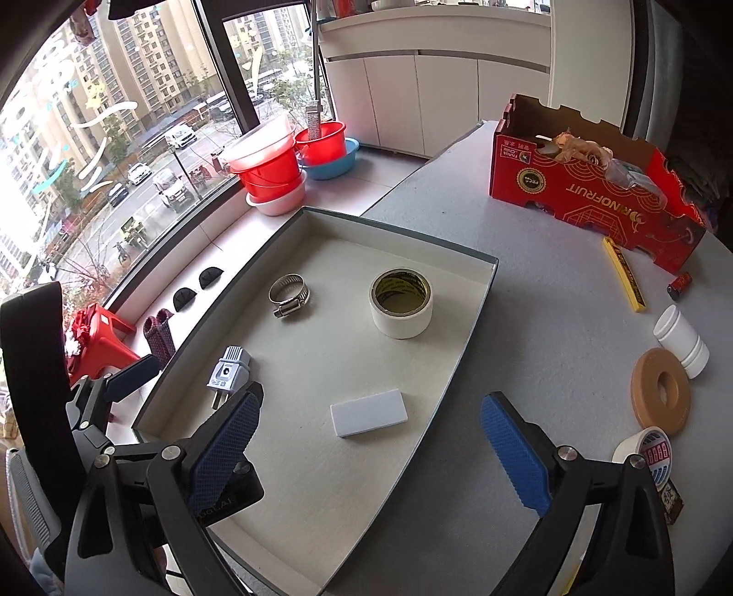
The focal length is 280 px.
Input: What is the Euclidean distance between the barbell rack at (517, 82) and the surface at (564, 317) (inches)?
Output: No barbell rack in this image.
Input: depth of the surface at (551, 423)
I need it in inches.
Output: 6.4 in.
Input: distance camera the speckled grey table at (541, 294)
I need it in inches.
Output: 8.7 in.
Input: For my depth test, please say which of the red corrugated cardboard box and the surface at (247, 469) is the farther object.
Output: The red corrugated cardboard box.
Input: Range to the flat white rectangular block (inches)?
Output: 7.0 in.
Input: closest to cam between the surface at (226, 456) and the surface at (366, 419)?
Output: The surface at (226, 456).
